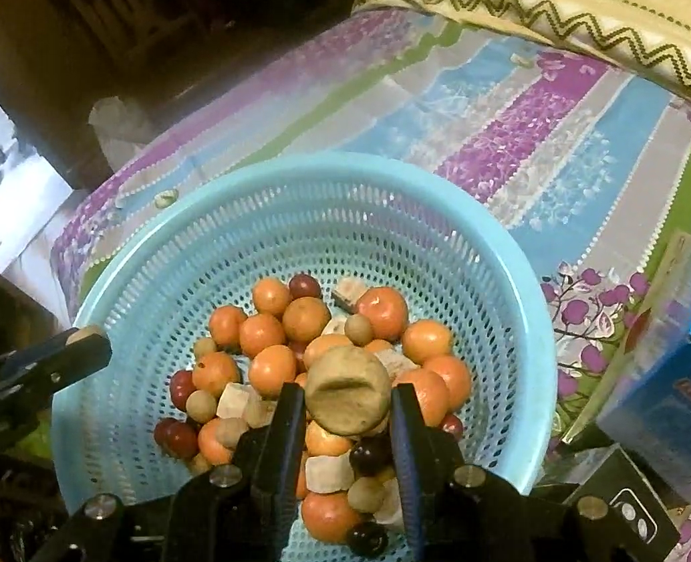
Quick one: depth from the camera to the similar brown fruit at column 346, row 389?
~0.111 metres
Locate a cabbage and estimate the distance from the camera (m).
I don't see a cabbage.
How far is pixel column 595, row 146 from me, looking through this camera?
~0.402 metres
